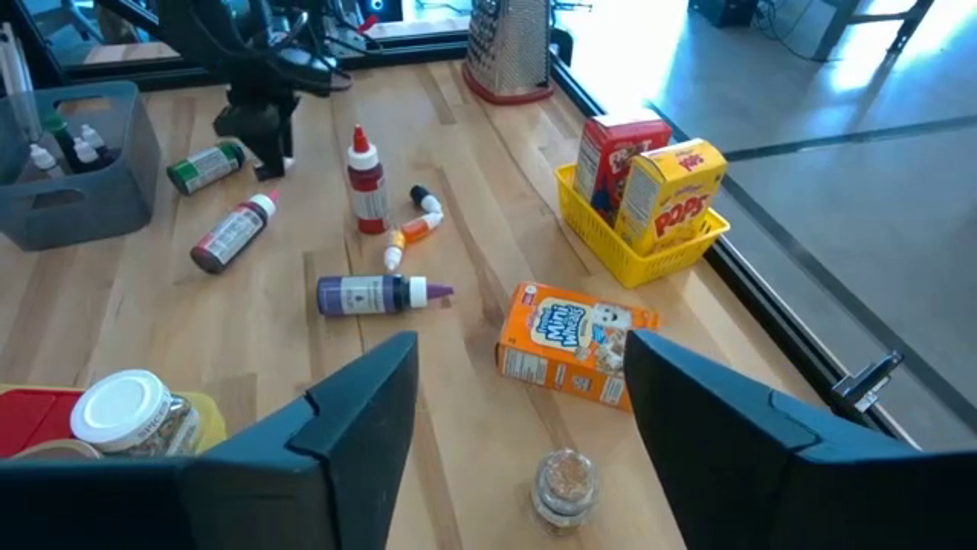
In photo terms, if a rope tied to the small jar at (138, 420) is pulled rightwards, does the small jar at (138, 420) move away from the centre or toward the centre? toward the centre
Swinging the camera left or right: which one points it more at the small jar at (138, 420)? left
